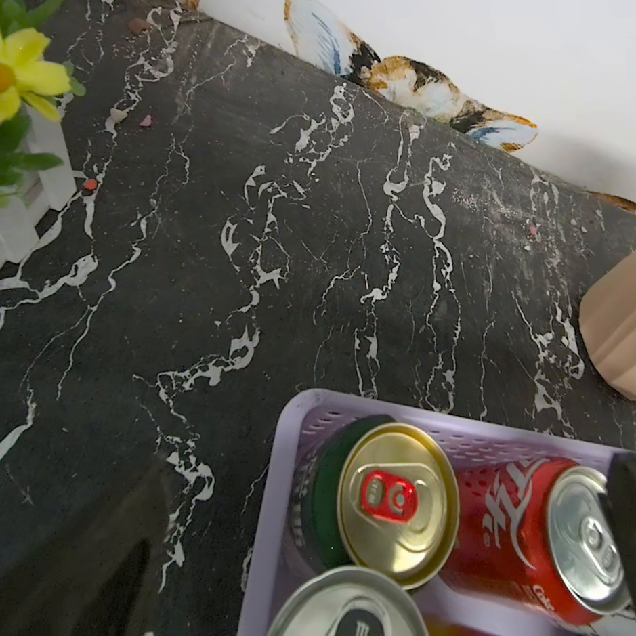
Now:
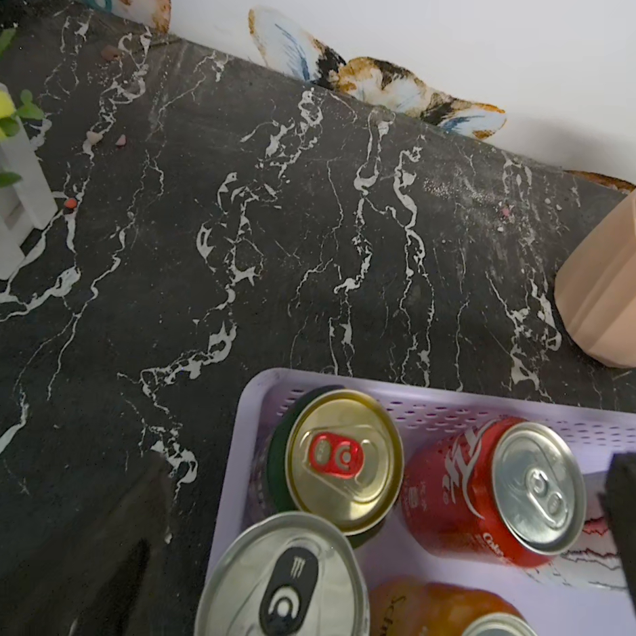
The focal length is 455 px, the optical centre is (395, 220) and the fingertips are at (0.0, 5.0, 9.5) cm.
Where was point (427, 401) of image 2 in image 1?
[466, 433]
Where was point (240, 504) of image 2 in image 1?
[276, 539]
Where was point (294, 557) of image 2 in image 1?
[357, 620]
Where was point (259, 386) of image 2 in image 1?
[299, 408]
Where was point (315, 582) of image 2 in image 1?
out of view
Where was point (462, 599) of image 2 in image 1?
out of view
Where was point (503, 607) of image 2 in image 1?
out of view
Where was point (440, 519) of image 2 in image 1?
[476, 560]
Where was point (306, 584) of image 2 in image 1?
out of view
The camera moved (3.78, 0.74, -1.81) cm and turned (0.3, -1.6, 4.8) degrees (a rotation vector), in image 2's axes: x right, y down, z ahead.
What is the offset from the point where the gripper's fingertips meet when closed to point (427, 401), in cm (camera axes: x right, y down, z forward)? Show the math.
In image 1: (466, 433)
Lens distortion: small
Corrected for the turn = (466, 433) rotated by (-0.3, 1.6, -4.8) degrees = (497, 430)
Parallax in x = 497 - 427 = 70 px
Pixels from centre = 497 - 395 = 102 px
Depth = (focal length * move right - pixels from centre * move ahead) / parallax = (455 * 3.78 - 102 * (-1.81)) / 70 = (1719.9 - (-184.62)) / 70 = 1904.52 / 70 = 27.2 cm
Right of the camera ≈ 1.9 cm
Down from the camera ≈ 10.1 cm
From the fingertips = (right, down, depth) - fingertips = (1.9, 10.1, 27.2) - (0.0, 5.0, 9.5) = (1.9, 5.1, 17.7) cm
Between the fingers? no
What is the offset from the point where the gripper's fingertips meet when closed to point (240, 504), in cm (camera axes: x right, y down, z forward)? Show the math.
In image 1: (276, 539)
Lens distortion: small
Corrected for the turn = (276, 539) rotated by (-0.3, 1.6, -4.8) degrees = (316, 549)
Parallax in x = 316 - 240 = 76 px
Pixels from centre = 316 - 395 = -79 px
Depth = (focal length * move right - pixels from centre * move ahead) / parallax = (455 * 3.78 - (-79) * (-1.81)) / 76 = (1719.9 - 142.99) / 76 = 1576.91 / 76 = 20.7 cm
Right of the camera ≈ -7.1 cm
Down from the camera ≈ 12.1 cm
From the fingertips = (right, down, depth) - fingertips = (-7.1, 12.1, 20.7) - (0.0, 5.0, 9.5) = (-7.1, 7.1, 11.2) cm
Between the fingers? no
